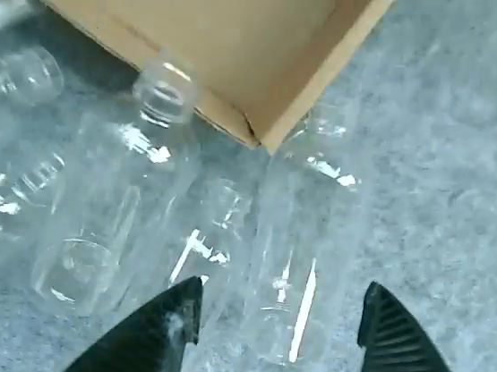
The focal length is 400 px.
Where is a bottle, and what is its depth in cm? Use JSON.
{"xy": [119, 190], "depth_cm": 18.6}
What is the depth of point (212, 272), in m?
0.201
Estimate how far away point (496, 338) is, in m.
0.211
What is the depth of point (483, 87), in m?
0.170
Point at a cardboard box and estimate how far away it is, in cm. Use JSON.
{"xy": [264, 57], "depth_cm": 16.6}
